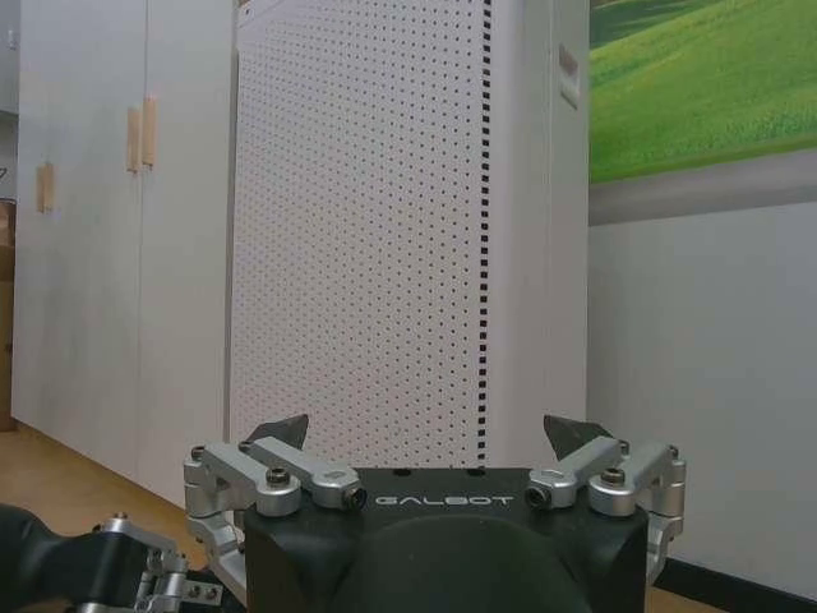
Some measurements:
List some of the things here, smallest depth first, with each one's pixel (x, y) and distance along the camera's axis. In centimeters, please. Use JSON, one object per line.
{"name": "white pegboard panel", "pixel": [360, 272], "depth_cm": 69.8}
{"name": "green landscape picture", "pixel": [677, 84], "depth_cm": 91.8}
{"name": "white cabinet", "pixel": [125, 107], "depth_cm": 129.1}

